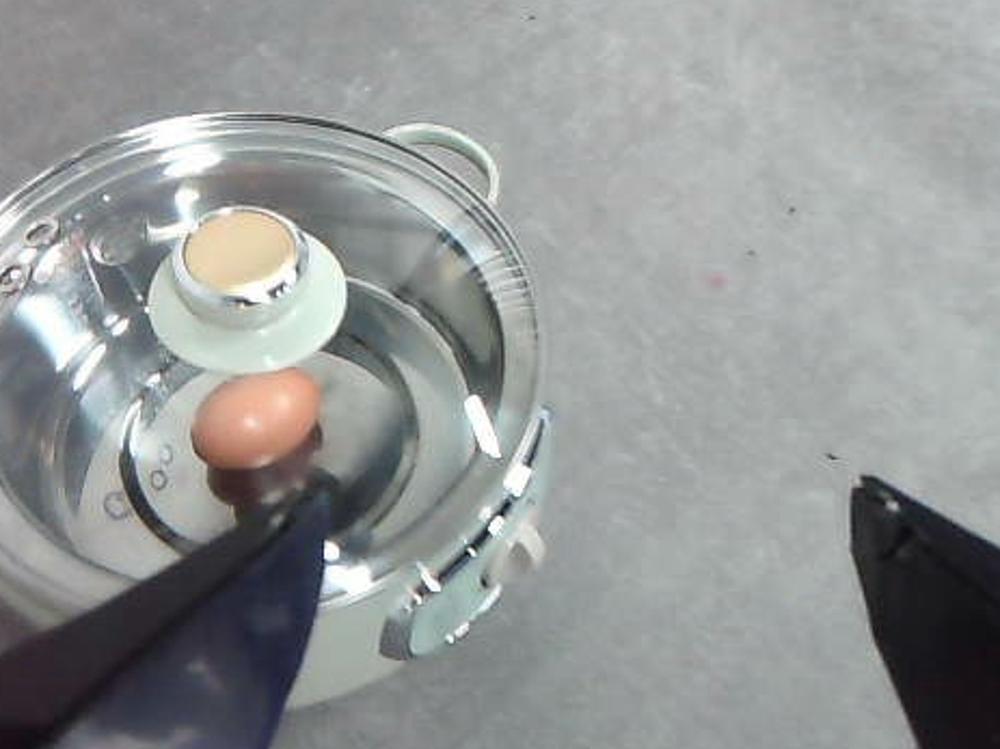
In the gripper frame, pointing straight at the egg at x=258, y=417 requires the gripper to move down.
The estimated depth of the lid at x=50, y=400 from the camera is 42.0 centimetres.
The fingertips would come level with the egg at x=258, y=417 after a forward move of 26.8 centimetres.
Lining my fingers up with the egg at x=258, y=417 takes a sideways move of 14.3 centimetres left.
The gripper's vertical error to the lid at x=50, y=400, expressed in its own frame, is 10.9 centimetres down.
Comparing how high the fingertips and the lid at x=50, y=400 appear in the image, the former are lower.
